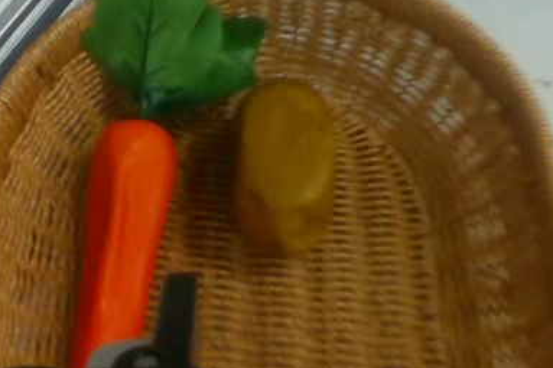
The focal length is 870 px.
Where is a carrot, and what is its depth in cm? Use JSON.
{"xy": [122, 238], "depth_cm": 40.7}
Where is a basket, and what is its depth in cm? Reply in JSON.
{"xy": [458, 259], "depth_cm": 42.9}
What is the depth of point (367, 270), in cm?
43.6
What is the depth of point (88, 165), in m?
0.461
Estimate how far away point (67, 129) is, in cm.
45.8
